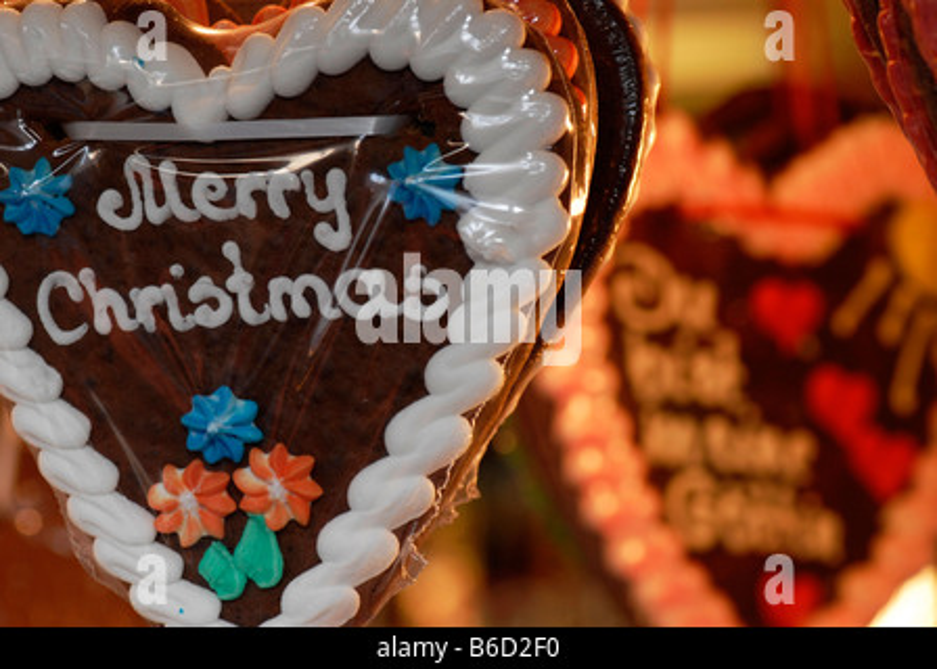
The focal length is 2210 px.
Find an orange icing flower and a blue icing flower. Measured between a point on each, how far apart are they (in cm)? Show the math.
Orange icing flower: at (279, 486), depth ≈ 58.8 cm
Blue icing flower: at (425, 185), depth ≈ 57.1 cm
Offset across the image ≈ 8.8 cm
Depth offset = 58.8 - 57.1 = 1.7 cm
Total distance = sqrt(offset across the image^2 + depth offset^2) = sqrt(8.8^2 + 1.7^2) = 9.0 cm
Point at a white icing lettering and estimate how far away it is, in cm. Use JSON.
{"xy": [220, 195], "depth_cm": 58.5}
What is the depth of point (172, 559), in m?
0.596
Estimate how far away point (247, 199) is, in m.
0.584
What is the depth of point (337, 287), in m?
0.581
